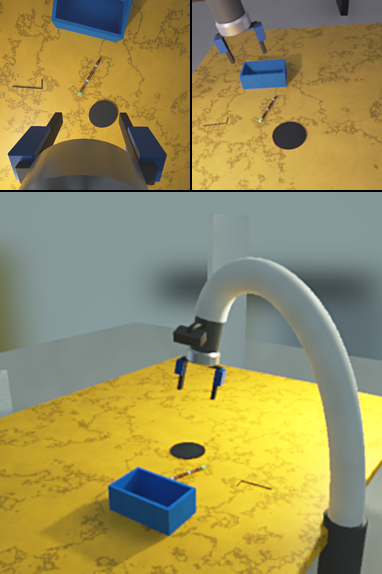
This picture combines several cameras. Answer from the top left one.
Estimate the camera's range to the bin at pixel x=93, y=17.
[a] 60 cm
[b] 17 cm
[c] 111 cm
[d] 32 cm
d

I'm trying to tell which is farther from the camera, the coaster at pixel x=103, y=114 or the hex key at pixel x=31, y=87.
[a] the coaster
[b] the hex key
a

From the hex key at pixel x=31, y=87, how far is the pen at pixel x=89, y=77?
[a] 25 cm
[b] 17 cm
b

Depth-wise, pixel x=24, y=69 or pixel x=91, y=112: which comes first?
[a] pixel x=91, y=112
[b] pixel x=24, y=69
b

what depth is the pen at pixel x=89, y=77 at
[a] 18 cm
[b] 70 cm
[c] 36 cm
c

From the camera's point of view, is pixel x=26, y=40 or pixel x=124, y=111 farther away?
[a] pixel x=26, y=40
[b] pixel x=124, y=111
b

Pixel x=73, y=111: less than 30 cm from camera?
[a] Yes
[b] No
b

